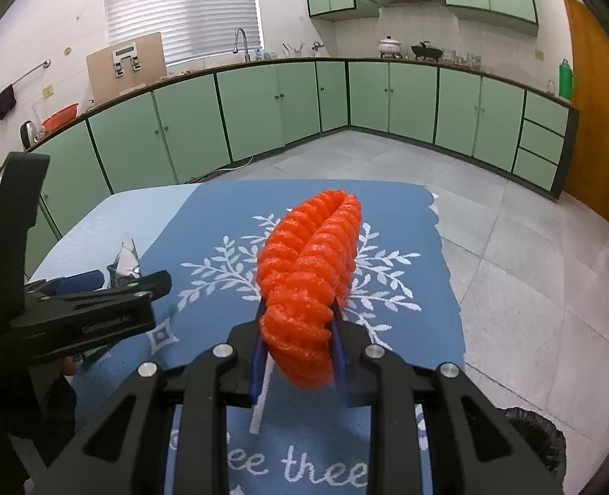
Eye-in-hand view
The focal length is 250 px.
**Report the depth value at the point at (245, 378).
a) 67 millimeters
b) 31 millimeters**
a

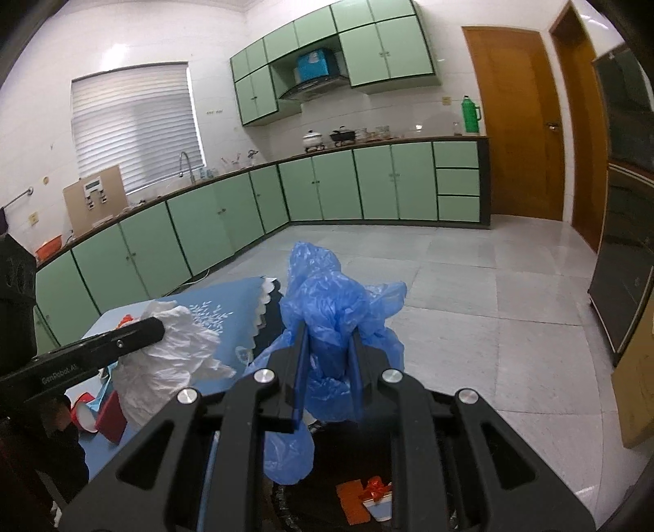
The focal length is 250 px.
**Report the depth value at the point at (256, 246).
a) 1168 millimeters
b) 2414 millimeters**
b

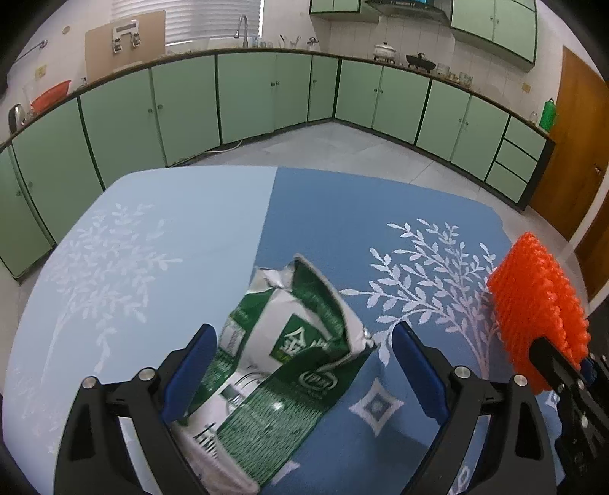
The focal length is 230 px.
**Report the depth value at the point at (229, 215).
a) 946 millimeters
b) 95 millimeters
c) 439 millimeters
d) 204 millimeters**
d

